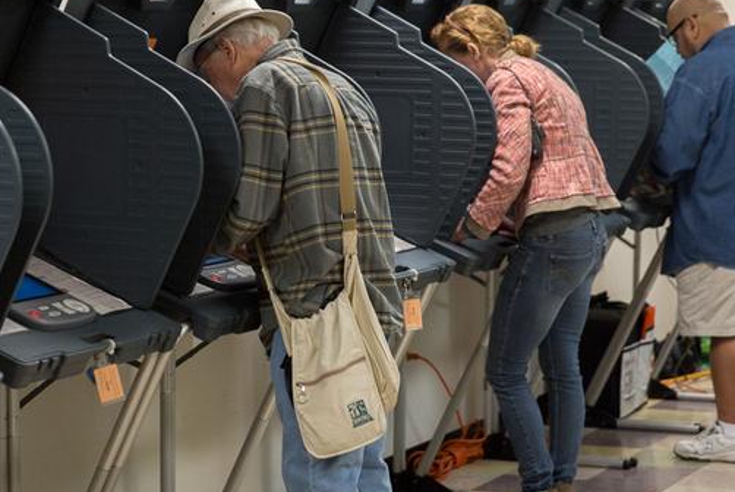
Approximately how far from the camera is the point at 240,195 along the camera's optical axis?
135 inches

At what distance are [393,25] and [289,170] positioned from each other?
4.08 feet

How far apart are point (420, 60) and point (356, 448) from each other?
1.30 meters

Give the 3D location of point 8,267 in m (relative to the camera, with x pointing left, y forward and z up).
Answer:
(0.62, 3.11, -0.04)

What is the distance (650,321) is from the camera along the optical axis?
6.80 m

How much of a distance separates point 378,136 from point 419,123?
898 mm

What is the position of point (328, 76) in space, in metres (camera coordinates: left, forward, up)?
(0.08, 3.55, 0.33)

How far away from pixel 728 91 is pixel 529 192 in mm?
1254

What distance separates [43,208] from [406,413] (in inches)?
107

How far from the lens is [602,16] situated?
246 inches

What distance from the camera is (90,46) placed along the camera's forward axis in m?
3.50

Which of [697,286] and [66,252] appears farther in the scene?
[697,286]

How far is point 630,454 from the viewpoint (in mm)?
5967

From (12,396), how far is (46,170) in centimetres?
80

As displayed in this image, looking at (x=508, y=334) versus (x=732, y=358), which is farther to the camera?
(x=732, y=358)

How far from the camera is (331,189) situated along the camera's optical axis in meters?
3.48

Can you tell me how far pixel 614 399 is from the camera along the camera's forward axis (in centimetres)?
636

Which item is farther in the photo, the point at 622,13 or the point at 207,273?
the point at 622,13

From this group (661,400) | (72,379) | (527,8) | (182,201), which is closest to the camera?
(182,201)

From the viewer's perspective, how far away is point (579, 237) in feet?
15.0

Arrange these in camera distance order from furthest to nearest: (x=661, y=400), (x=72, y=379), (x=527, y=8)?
(x=661, y=400) > (x=527, y=8) > (x=72, y=379)

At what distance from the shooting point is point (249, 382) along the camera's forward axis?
4913 millimetres

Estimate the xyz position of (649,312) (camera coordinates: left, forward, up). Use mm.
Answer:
(-1046, 6796, -248)
